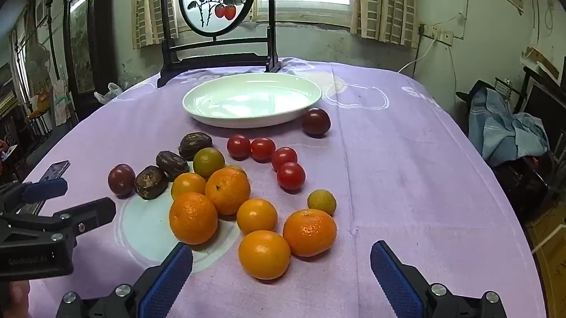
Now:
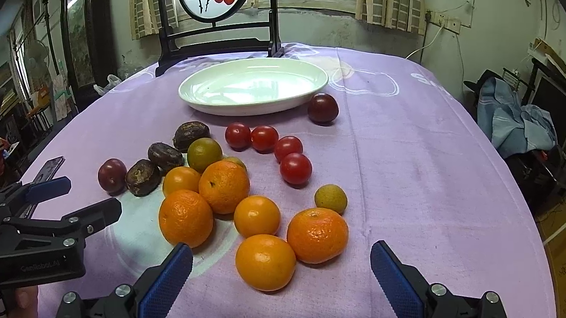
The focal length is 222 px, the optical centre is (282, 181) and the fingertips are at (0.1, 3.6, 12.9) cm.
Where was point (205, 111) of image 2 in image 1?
[207, 123]
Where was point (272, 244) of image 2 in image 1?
[271, 238]
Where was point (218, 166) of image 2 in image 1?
[223, 172]
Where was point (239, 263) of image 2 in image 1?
[242, 255]
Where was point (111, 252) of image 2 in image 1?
[122, 249]
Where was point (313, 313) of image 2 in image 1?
[307, 300]
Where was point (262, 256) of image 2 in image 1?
[262, 247]
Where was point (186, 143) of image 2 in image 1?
[191, 152]
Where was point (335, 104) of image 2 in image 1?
[327, 118]
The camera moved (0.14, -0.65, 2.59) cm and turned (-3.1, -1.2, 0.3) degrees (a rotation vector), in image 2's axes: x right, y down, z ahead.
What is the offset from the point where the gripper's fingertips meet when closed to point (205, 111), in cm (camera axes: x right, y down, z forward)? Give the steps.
Same point in image 1: (207, 123)
Lens distortion: small
Corrected for the turn = (207, 123) rotated by (3.1, 1.2, -0.3) degrees = (211, 111)
Shift in x = 211 - 205 = 6 px, too small to triangulate
Depth by eye: about 28.2 cm
Right of the camera: about -10.6 cm
Down from the camera: about -9.6 cm
From the fingertips = (right, down, depth) - fingertips = (-10.6, -9.6, 28.2) - (0.1, 3.6, 12.9) = (-10.7, -13.2, 15.3) cm
Between the fingers? no
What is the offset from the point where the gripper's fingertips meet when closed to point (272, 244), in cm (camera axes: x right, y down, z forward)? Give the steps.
Same point in image 1: (271, 238)
Lens distortion: small
Corrected for the turn = (271, 238) rotated by (3.1, 1.2, -0.3) degrees = (276, 225)
Shift in y = 225 - 244 = -19 px
Pixels from centre = 225 - 181 = 44 px
Depth = (focal length * move down - pixels from centre * move ahead) / shift = (222 * (-0.65) - 44 * 2.59) / (-19) = (-144.3 - 113.96) / (-19) = -258.26 / (-19) = 13.6 cm
Right of the camera = (x - centre x) * depth / focal length = (272 - 282) * 13.6 / 222 = -0.6 cm
Down from the camera = (y - centre y) * depth / focal length = (244 - 181) * 13.6 / 222 = 3.9 cm
From the fingertips = (right, down, depth) - fingertips = (-0.6, 3.9, 13.6) - (0.1, 3.6, 12.9) = (-0.7, 0.3, 0.7) cm
Between the fingers? maybe
